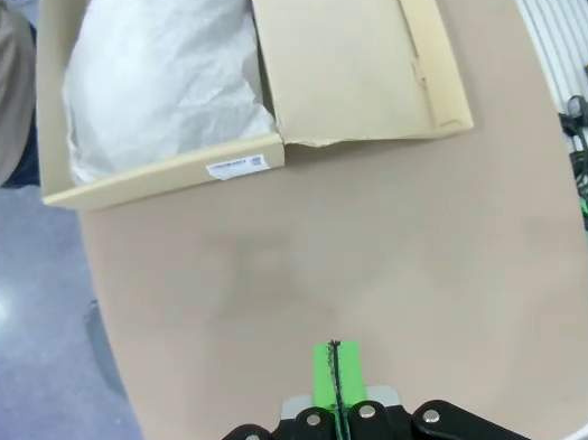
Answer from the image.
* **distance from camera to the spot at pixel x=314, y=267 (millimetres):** 427
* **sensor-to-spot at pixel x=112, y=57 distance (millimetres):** 341
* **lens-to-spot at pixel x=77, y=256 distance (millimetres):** 1286
